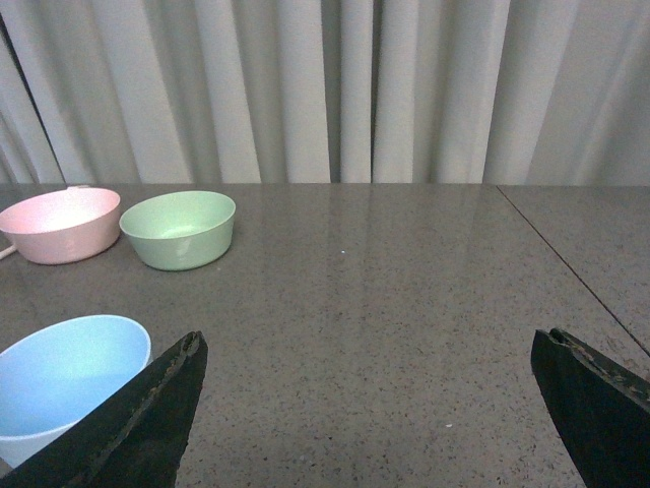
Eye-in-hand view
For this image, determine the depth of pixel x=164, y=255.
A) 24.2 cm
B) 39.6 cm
B
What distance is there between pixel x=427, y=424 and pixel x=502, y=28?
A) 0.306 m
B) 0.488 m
B
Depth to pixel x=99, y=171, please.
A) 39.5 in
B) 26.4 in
B
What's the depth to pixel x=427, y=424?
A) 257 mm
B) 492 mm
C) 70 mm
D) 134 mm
A
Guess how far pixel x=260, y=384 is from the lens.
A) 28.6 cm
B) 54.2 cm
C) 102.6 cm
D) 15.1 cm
A
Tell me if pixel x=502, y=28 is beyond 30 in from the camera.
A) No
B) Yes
A
